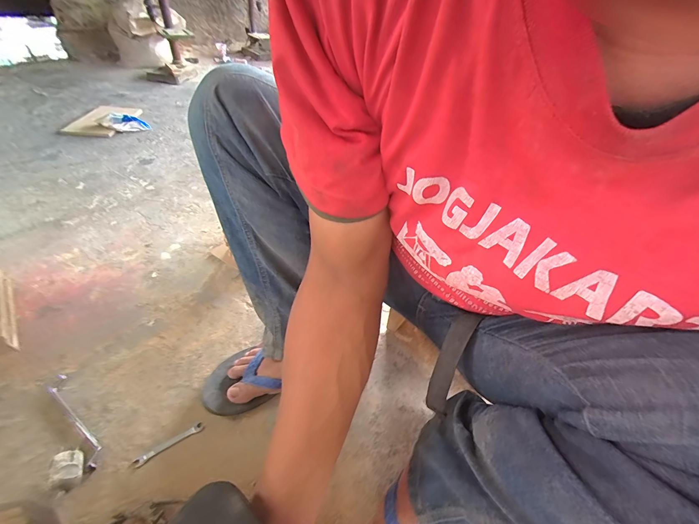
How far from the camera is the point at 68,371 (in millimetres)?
531

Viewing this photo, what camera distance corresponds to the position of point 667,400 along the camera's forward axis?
130 millimetres

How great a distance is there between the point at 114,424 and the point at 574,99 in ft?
2.187

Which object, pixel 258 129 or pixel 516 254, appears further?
pixel 258 129

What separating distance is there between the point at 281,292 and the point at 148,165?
947mm

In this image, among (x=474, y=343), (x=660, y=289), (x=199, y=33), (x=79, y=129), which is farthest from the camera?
(x=199, y=33)

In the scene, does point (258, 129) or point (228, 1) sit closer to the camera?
point (258, 129)

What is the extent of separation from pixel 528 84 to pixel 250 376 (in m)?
0.518

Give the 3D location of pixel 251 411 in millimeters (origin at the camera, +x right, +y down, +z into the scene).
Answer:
(-161, 246, 502)

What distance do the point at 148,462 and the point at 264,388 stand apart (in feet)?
0.605

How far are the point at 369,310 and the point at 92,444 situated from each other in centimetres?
48.4

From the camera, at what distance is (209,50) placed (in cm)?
221.1

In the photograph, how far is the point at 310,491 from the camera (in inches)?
11.77

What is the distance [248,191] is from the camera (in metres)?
0.368

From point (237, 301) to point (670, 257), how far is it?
663 millimetres

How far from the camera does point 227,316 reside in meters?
0.639

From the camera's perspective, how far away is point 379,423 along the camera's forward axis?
51.2 cm

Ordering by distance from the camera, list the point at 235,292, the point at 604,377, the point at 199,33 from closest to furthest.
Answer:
the point at 604,377 → the point at 235,292 → the point at 199,33

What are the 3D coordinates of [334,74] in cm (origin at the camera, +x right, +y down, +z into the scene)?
(-0.9, -11.8, 19.3)

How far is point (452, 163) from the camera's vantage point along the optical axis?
0.189 m

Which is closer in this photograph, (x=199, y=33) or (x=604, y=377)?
(x=604, y=377)

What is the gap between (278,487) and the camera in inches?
11.70

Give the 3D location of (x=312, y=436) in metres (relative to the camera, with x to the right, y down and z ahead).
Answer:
(-0.036, 0.174, 0.305)
